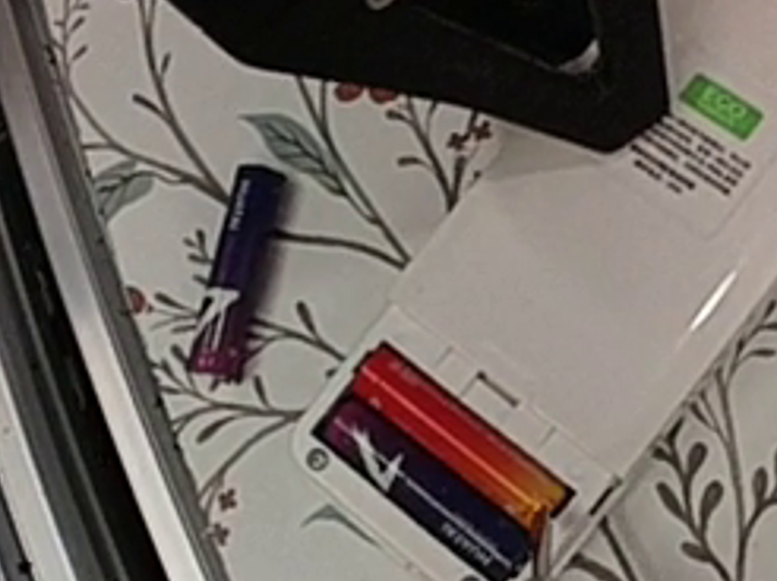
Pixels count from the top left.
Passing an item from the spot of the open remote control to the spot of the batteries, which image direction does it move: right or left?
left

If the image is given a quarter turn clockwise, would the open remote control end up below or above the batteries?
below

